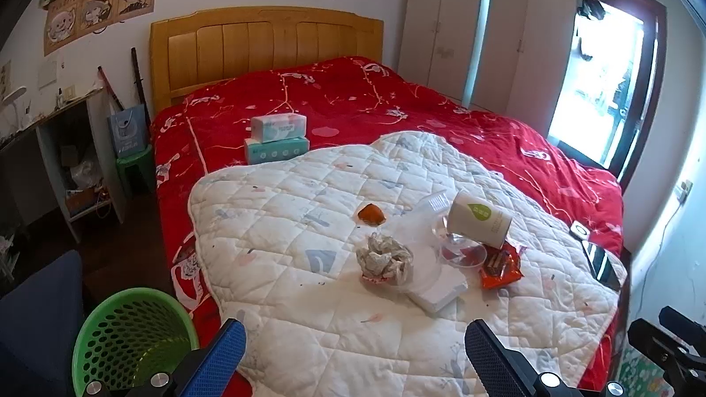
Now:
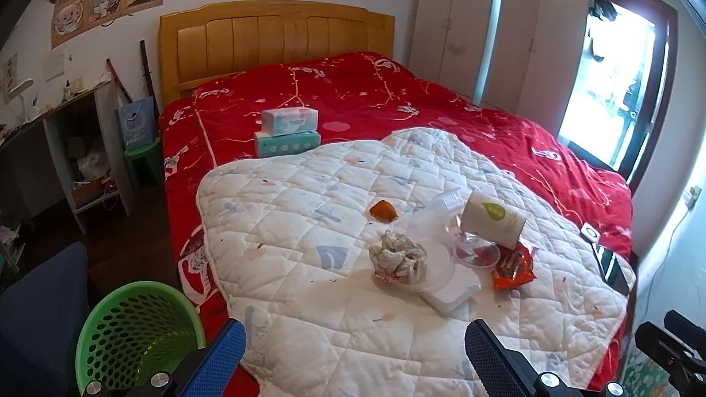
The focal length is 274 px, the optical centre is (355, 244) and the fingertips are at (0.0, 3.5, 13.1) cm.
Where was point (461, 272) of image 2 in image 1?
[448, 272]
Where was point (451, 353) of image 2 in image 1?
[440, 353]
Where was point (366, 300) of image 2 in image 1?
[355, 302]
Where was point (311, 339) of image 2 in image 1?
[302, 341]
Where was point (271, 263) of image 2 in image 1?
[261, 268]
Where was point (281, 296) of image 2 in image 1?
[271, 300]
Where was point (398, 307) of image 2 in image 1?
[387, 308]
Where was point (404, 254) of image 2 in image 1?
[390, 256]
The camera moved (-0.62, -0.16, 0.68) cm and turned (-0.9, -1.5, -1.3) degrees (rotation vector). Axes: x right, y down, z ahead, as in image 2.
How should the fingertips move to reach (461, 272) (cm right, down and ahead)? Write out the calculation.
In image 1: (448, 272)
Lens distortion: small
With the camera's turn undone = (448, 272) rotated by (0.9, 1.5, 1.3) degrees = (455, 270)
Shift in x = 455 − 461 = -6 px, too small to triangulate
Estimated depth ≈ 30.9 cm
Right of the camera ≈ 12.7 cm
Down from the camera ≈ 3.3 cm
Offset = (right, down, depth) − fingertips = (12.7, 3.3, 30.9) − (0.0, 3.5, 13.1) = (12.7, -0.2, 17.8) cm
Would closing now pinch that exact spot? no
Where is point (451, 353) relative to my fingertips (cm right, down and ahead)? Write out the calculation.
In image 1: (440, 353)
Lens distortion: too large to triangulate
Estimated depth ≈ 25.5 cm
Right of the camera ≈ 9.9 cm
Down from the camera ≈ 11.3 cm
Offset = (right, down, depth) − fingertips = (9.9, 11.3, 25.5) − (0.0, 3.5, 13.1) = (9.9, 7.8, 12.4) cm
Would closing now pinch that exact spot? no
